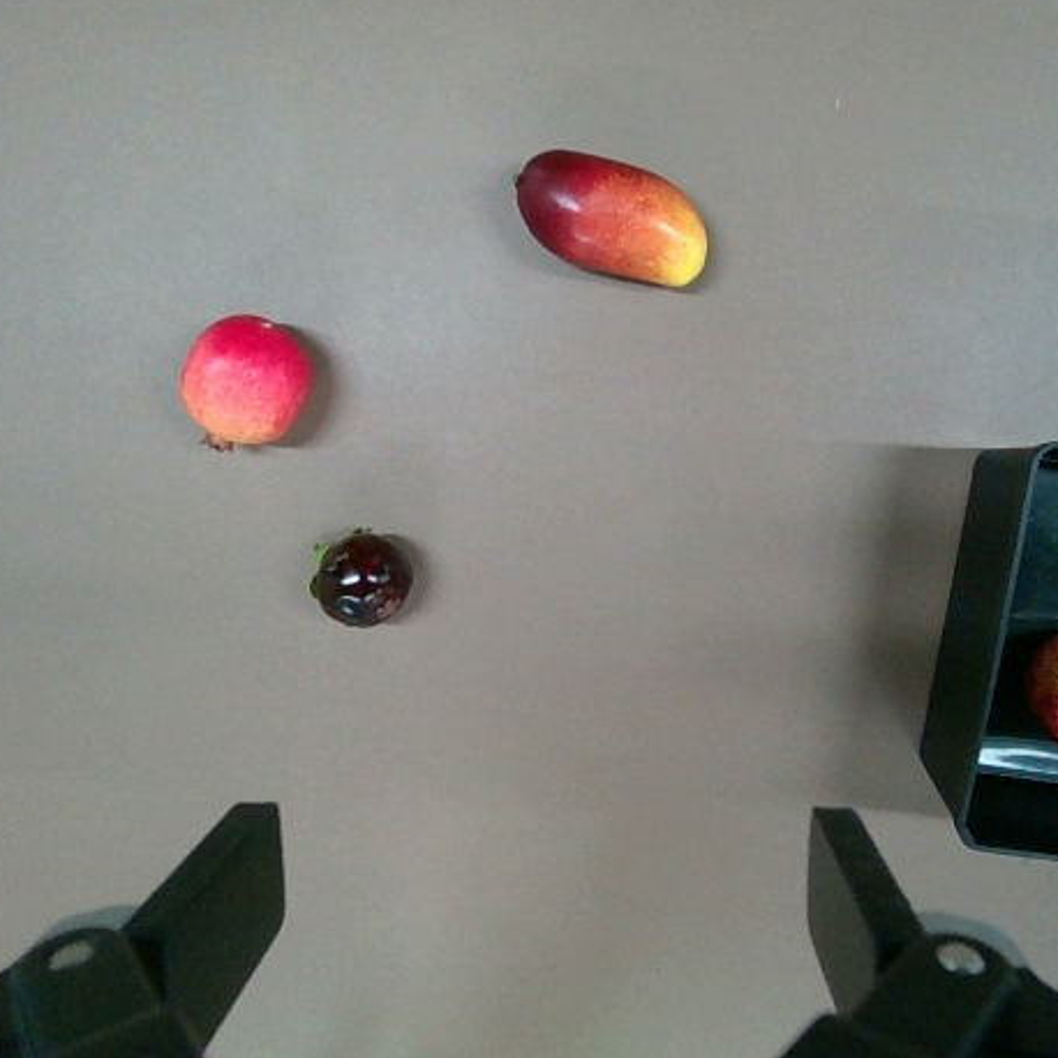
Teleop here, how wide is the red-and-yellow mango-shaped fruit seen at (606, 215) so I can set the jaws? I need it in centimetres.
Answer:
6.3 cm.
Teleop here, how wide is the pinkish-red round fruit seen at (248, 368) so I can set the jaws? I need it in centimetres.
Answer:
7.6 cm.
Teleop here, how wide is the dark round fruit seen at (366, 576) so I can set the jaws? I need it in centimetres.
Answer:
6.0 cm.
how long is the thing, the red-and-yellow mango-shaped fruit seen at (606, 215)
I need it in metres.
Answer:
0.115 m.
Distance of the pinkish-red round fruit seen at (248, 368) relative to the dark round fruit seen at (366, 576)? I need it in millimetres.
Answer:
143 mm.
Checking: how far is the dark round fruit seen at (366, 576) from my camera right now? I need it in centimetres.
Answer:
56.1 cm.
